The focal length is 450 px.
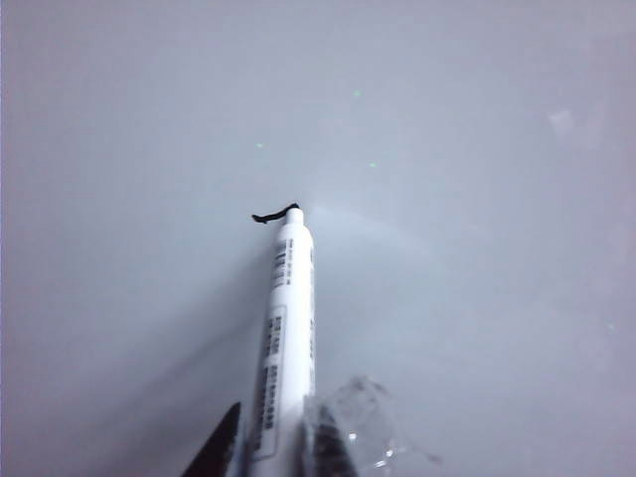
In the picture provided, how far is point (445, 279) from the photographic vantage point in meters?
0.163

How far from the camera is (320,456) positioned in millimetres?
81

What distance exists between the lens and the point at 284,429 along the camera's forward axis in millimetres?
100

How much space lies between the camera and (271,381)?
0.112 meters

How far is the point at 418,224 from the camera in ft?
0.539

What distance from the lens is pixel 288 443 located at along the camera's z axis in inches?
3.80
